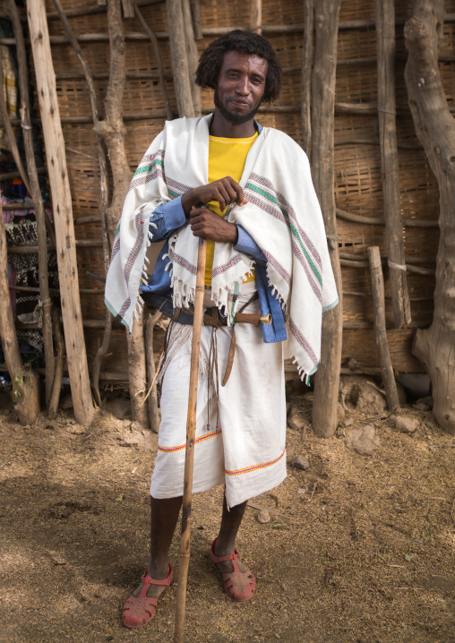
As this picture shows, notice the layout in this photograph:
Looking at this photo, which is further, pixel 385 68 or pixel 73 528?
pixel 385 68

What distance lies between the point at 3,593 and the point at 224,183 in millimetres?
1881

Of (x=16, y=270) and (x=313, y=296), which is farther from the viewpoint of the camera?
(x=16, y=270)

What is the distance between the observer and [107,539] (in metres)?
2.67

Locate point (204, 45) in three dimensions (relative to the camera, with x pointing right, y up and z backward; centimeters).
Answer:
(-14, 175, -347)

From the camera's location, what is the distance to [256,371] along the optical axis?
2115 mm

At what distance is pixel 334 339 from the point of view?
11.3 feet

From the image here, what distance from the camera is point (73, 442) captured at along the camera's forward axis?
3615 mm

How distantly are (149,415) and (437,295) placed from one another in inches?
80.2

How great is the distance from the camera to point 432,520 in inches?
110

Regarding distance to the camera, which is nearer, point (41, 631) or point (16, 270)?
point (41, 631)

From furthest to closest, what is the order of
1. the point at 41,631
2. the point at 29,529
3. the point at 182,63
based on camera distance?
1. the point at 182,63
2. the point at 29,529
3. the point at 41,631

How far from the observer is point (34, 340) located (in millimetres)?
3922

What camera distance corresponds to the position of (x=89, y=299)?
12.6ft

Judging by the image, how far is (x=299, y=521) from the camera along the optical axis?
285 cm

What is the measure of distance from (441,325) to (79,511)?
240 cm

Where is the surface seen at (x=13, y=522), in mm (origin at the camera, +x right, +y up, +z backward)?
(-1090, -1026, -2805)

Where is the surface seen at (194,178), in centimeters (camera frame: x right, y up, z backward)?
(-12, 51, -197)

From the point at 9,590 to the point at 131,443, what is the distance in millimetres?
1398

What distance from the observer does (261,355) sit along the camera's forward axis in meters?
2.12

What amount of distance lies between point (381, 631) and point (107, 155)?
10.0ft

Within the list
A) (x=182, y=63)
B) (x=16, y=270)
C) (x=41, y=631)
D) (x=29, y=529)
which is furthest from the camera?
(x=16, y=270)

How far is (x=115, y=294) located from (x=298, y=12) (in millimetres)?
2335
